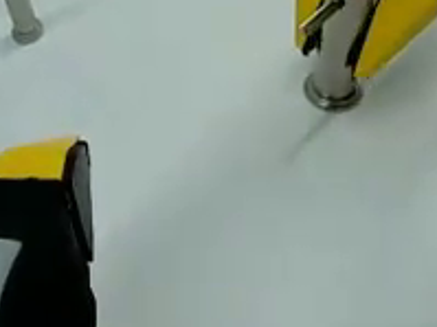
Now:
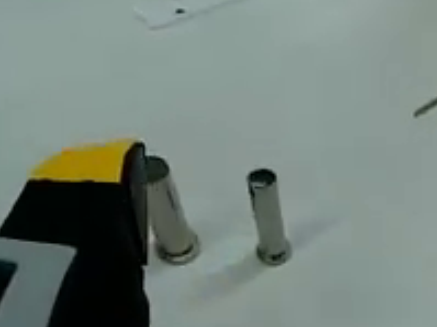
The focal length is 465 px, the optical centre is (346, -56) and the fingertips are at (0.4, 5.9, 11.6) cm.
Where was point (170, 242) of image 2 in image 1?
out of view
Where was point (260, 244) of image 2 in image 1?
[13, 23]
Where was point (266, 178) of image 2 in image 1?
out of view
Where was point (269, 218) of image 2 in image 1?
out of view
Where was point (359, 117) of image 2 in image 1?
out of view
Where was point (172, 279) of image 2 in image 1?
out of view
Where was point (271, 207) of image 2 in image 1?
out of view
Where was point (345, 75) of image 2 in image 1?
out of view
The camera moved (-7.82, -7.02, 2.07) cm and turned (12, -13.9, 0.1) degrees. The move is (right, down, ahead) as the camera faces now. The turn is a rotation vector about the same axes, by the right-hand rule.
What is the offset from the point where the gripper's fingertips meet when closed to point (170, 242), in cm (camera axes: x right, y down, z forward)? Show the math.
In image 1: out of view, so can't triangulate
Depth by eye ~ 18.7 cm
Right of the camera ~ -8.9 cm
Down from the camera ~ 15.0 cm
Offset = (right, down, depth) - fingertips = (-8.9, 15.0, 18.7) - (0.4, 5.9, 11.6) = (-9.3, 9.1, 7.1) cm
Between the fingers? no
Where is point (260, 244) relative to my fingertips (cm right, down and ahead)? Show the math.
In image 1: (13, 23)
Lens distortion: too large to triangulate
Depth by eye ~ 19.7 cm
Right of the camera ~ -4.4 cm
Down from the camera ~ 15.2 cm
Offset = (right, down, depth) - fingertips = (-4.4, 15.2, 19.7) - (0.4, 5.9, 11.6) = (-4.8, 9.3, 8.1) cm
Between the fingers? no
